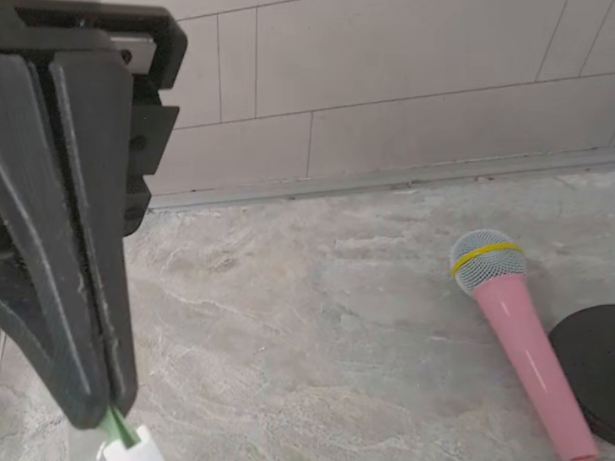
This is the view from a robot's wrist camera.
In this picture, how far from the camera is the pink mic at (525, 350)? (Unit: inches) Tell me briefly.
It's roughly 20.6 inches from the lens.
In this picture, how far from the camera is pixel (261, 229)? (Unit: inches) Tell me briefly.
It's roughly 24.6 inches from the lens.
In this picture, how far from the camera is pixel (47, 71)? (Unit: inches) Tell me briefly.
It's roughly 5.0 inches from the lens.
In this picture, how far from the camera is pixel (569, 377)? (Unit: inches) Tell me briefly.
It's roughly 20.8 inches from the lens.
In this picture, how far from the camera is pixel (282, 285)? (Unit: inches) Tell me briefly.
It's roughly 22.9 inches from the lens.
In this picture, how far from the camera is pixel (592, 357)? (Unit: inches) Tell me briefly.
It's roughly 21.3 inches from the lens.
